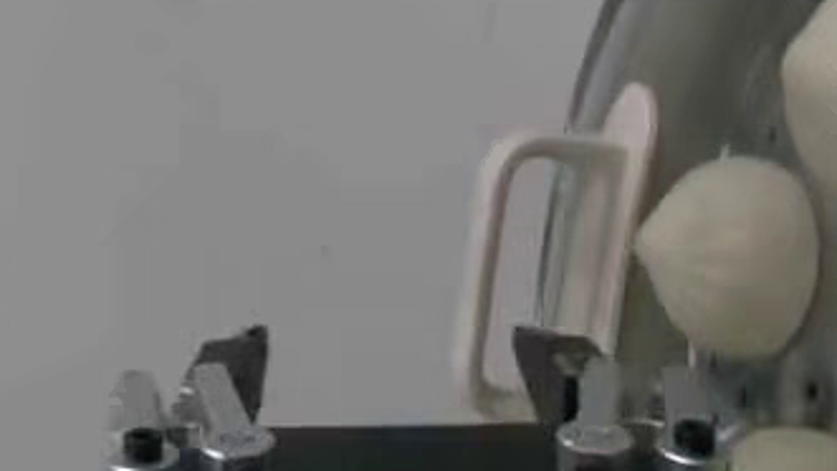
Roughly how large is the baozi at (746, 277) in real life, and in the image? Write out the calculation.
Physical span ≈ 7.2 cm
Endpoints: (693, 169), (781, 346)
Apparent span = √((781 - 693)² + (346 - 169)²) = 198 px
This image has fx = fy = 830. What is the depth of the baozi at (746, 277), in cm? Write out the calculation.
Depth = focal length · physical span / apparent span = 830 · 7.2 / 198 = 30.2 cm
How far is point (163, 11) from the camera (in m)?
0.533
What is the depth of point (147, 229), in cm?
54.8
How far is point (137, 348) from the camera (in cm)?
55.8
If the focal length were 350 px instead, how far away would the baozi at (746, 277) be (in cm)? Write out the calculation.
Depth = focal length · physical span / apparent span = 350 · 7.2 / 198 = 12.7 cm
